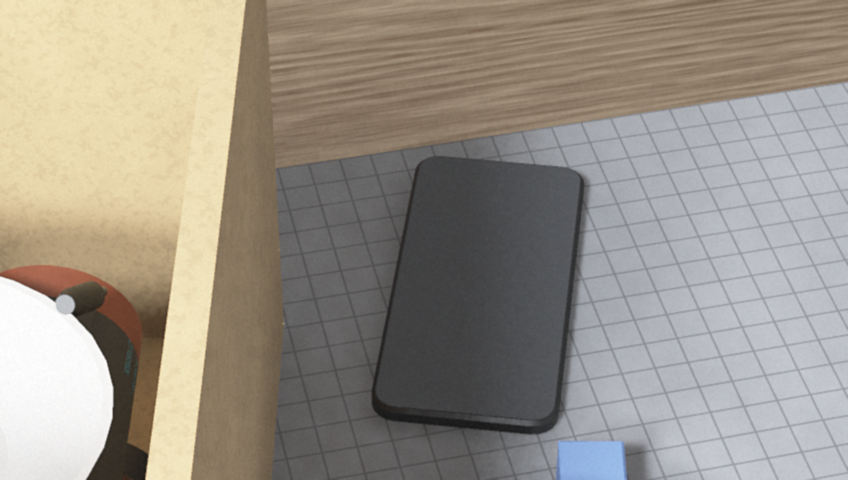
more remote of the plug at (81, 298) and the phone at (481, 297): the phone
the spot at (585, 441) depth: 84 cm
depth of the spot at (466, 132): 202 cm
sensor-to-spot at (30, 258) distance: 88 cm
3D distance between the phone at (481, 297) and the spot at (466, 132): 111 cm
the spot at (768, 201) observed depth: 98 cm
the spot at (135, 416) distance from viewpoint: 88 cm
